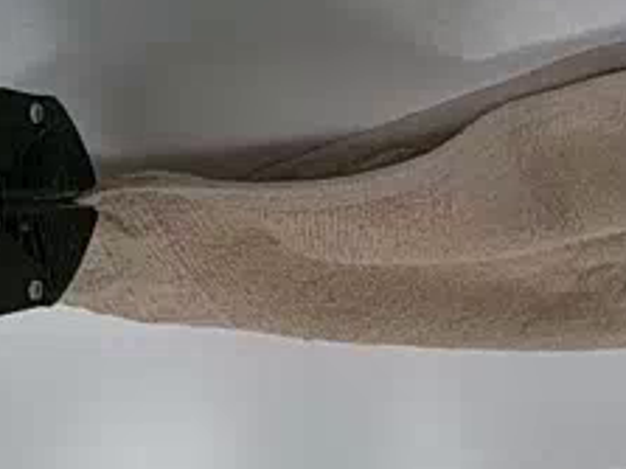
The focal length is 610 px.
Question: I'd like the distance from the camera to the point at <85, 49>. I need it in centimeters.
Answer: roughly 20.5 centimeters

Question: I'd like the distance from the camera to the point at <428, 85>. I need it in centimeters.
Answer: roughly 23.1 centimeters

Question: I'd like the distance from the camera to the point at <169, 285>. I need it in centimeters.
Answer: roughly 27.3 centimeters

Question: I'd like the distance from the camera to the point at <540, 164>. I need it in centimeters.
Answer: roughly 25.9 centimeters

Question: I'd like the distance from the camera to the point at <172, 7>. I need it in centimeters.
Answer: roughly 20.0 centimeters

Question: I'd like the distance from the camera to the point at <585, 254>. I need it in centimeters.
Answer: roughly 29.8 centimeters

